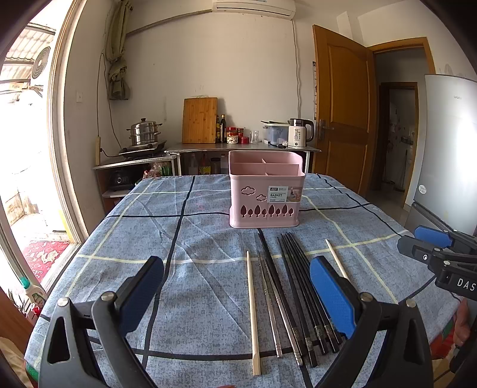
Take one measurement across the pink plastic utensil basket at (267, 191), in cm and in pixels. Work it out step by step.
True size ≈ 13.9 cm
Edges: (230, 189), (302, 189)
Size in pixels = 302 - 230 = 72 px
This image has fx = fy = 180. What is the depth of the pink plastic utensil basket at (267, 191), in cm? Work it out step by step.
Depth = focal length × true size / size in pixels = 180 × 13.9 / 72 = 34.8 cm
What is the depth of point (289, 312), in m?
0.190
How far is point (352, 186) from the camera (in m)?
1.640
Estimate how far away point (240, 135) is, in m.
1.614
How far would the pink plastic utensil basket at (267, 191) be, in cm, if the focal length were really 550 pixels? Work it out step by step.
Depth = focal length × true size / size in pixels = 550 × 13.9 / 72 = 106.2 cm
